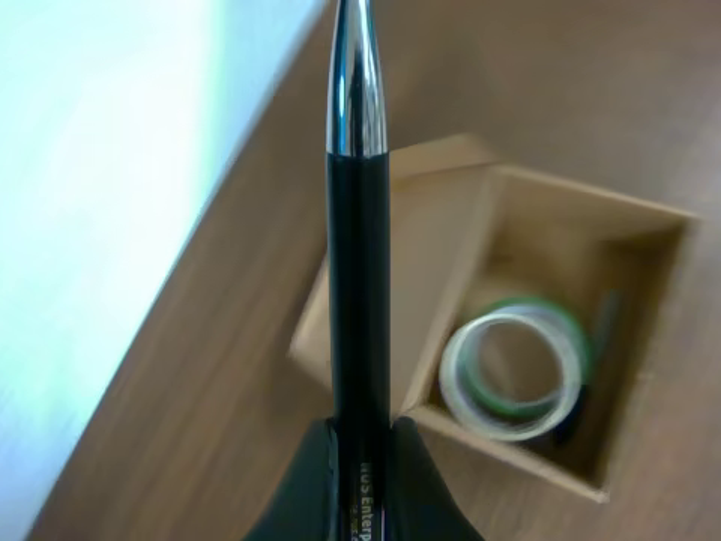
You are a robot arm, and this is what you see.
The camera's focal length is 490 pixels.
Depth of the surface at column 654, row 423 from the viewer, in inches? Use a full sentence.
The depth of the surface at column 654, row 423 is 14.9 in.
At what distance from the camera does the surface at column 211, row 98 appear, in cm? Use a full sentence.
The distance from the camera to the surface at column 211, row 98 is 48.6 cm.
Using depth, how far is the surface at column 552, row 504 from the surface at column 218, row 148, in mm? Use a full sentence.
Measured point to point, the surface at column 552, row 504 and the surface at column 218, row 148 are 463 mm apart.
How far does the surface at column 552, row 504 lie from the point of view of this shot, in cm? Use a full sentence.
Along the camera's viewing axis, the surface at column 552, row 504 is 38.6 cm out.
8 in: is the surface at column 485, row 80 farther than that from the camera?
Yes.
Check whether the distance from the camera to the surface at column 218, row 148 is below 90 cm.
Yes.
